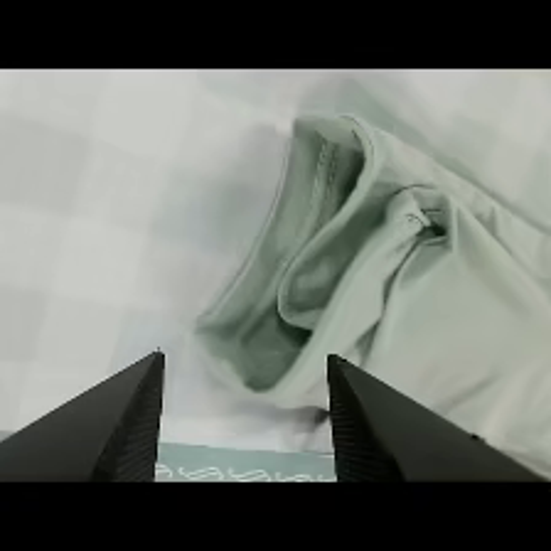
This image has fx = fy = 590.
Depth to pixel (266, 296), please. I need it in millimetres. 333 millimetres
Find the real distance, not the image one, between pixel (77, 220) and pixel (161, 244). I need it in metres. 0.044 metres
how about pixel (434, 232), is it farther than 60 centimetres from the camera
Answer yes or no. No
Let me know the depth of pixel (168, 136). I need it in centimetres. 29.2 centimetres
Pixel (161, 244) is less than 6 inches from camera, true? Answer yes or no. No
